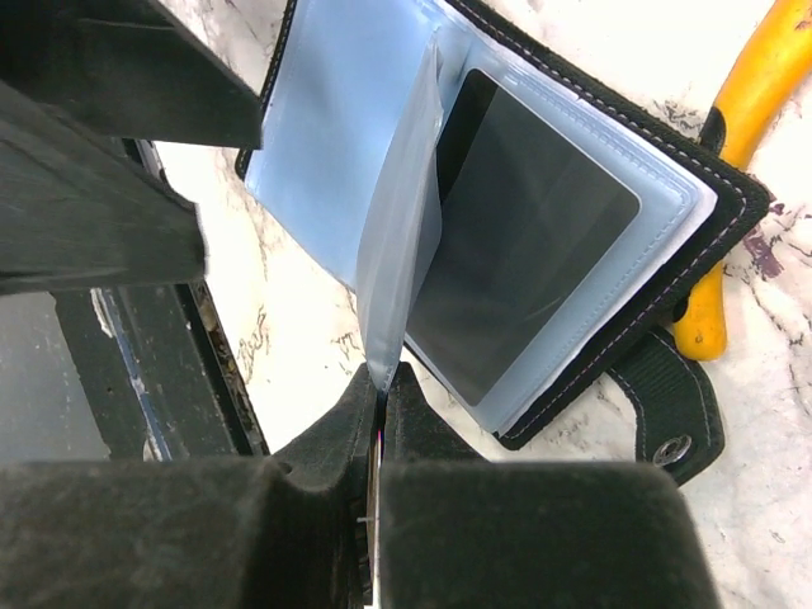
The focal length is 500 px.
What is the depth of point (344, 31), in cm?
15.0
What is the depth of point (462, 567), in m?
0.029
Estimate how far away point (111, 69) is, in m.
0.129
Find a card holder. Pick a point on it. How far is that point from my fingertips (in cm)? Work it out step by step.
Where the fingertips would meet: at (390, 373), depth ≈ 14.9 cm
Card holder: at (345, 174), depth ≈ 16.3 cm
Ahead = object depth - fingertip depth = 16.3 - 14.9 = 1.4 cm
Right of the fingertips ≈ -1.5 cm
Down from the fingertips ≈ -6.3 cm
Distance = √(ahead² + right² + down²) = √(1.4² + (-1.5)² + (-6.3)²) = 6.6 cm
